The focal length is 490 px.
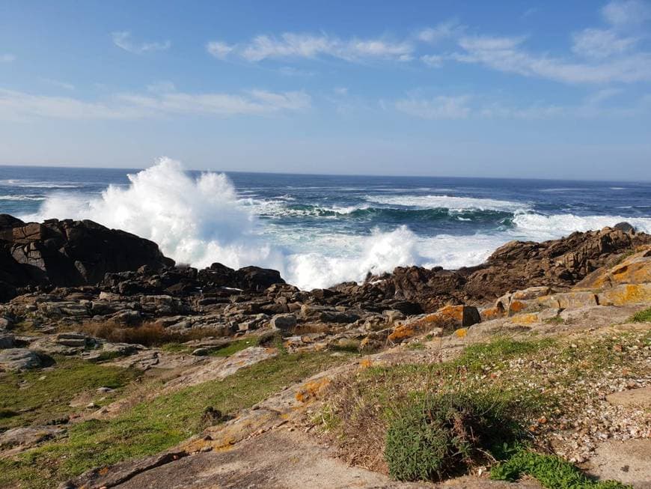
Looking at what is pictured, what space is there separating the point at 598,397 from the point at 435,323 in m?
6.99

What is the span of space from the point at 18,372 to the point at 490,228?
45499 millimetres

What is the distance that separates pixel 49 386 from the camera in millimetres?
13406

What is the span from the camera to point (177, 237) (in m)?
39.9

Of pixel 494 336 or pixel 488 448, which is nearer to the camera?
pixel 488 448

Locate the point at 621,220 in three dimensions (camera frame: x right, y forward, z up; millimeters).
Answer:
(31208, 51250, 2525)

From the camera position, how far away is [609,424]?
18.6 ft

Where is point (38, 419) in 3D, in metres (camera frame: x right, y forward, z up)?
(-6.43, 10.89, -3.92)

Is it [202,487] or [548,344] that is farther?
[548,344]

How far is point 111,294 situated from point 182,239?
16.2 m

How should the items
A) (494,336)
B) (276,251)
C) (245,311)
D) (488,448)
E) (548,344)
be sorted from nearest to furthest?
(488,448)
(548,344)
(494,336)
(245,311)
(276,251)

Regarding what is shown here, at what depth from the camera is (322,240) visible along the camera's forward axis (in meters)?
42.7

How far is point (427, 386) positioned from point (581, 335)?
14.2 ft

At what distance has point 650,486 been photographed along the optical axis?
4480 millimetres

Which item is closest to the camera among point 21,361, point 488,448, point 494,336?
point 488,448

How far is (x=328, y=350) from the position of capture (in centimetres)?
1356

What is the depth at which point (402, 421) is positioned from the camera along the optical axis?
5.57m

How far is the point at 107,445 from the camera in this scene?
8.30 meters

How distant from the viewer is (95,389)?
13.2 meters

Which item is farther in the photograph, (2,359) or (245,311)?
(245,311)

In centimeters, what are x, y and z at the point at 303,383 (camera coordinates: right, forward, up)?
(-45, 995, -283)

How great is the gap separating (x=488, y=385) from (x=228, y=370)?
25.9 feet

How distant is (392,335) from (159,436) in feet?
21.8
